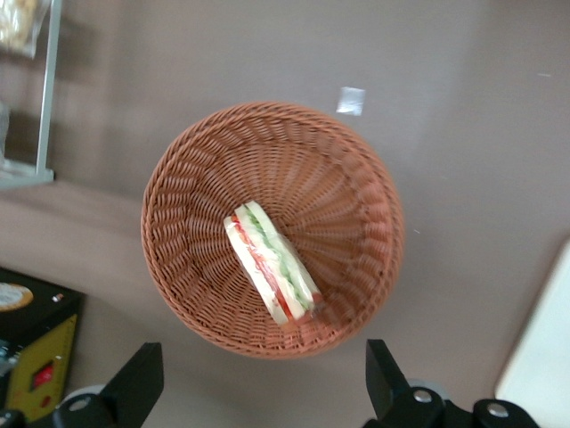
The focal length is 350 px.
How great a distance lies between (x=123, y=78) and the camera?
1.373 feet

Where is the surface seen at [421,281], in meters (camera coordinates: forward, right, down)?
(0.437, 0.170, 0.079)

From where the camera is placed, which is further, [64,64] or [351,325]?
[64,64]

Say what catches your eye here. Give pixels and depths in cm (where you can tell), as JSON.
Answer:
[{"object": "clear-wrapped triangular white-bread sandwich", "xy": [271, 264]}, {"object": "round reddish-brown wicker basket", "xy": [186, 186], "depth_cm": 41.4}]

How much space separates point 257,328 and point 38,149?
0.347 m

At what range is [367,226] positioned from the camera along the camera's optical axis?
406 millimetres

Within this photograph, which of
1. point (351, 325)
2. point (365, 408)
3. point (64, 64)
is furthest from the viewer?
point (365, 408)

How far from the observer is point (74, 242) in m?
0.462

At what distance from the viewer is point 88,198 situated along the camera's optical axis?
0.450m

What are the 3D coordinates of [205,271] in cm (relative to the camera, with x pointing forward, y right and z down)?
(44.6, -10.6, 6.7)

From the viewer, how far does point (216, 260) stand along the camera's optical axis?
0.439 metres

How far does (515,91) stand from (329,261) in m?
0.288

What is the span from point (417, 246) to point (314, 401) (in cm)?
25.8

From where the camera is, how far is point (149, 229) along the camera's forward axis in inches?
15.42

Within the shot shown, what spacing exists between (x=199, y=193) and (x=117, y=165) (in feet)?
0.383

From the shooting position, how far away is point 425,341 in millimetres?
452

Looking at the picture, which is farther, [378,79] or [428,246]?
[428,246]

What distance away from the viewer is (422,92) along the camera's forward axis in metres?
0.397
